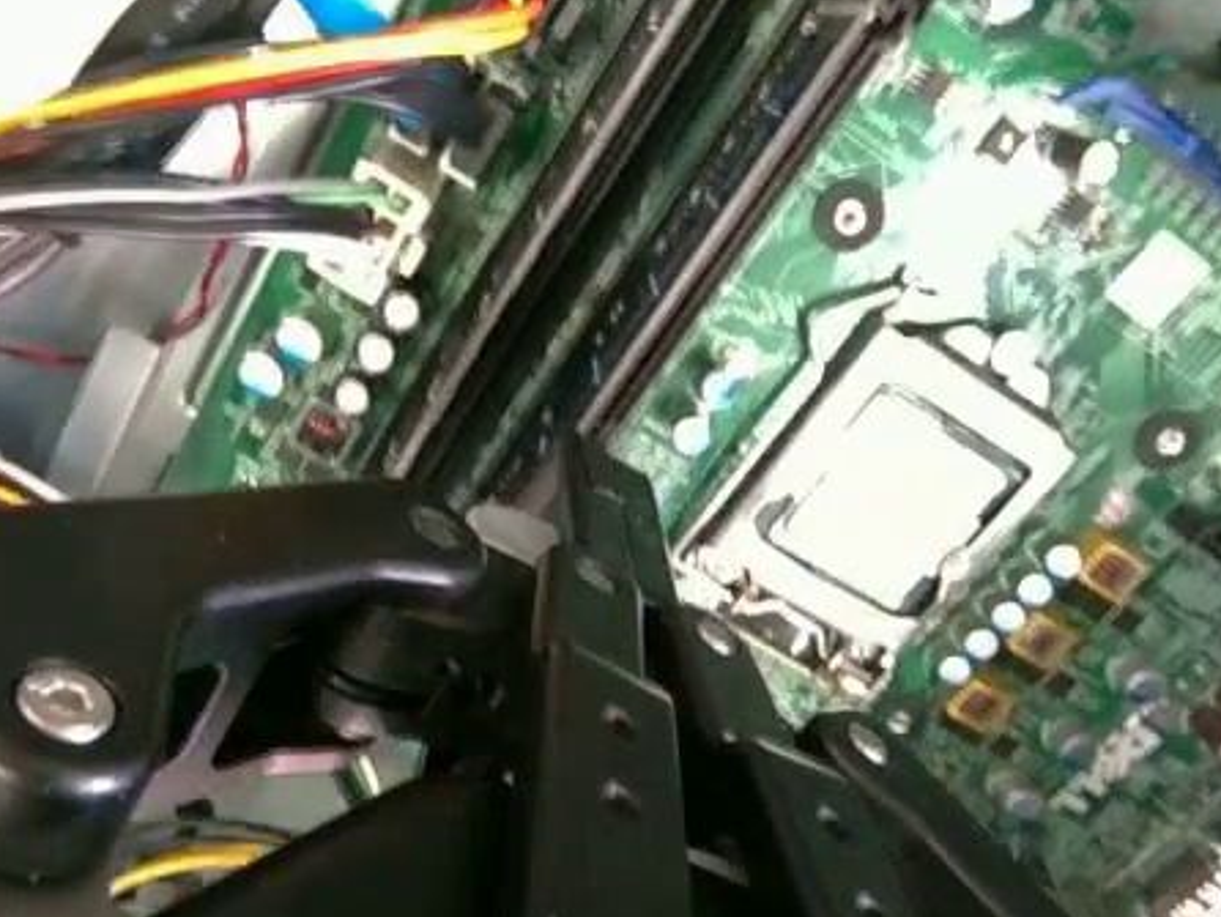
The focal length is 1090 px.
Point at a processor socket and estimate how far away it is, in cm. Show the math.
Location: (907, 463)
Opposite edges: (798, 619), (971, 366)
Span in the image = sqrt((971 - 798)^2 + (619 - 366)^2) = 306 px
Physical span ≈ 5.7 cm
Distance = focal length * physical span / span in the image = 1090 * 5.7 / 306 = 20.3 cm
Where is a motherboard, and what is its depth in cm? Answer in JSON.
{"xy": [967, 313], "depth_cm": 18.9}
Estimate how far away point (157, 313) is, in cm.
20.7
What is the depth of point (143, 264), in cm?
20.5
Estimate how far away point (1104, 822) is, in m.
0.241
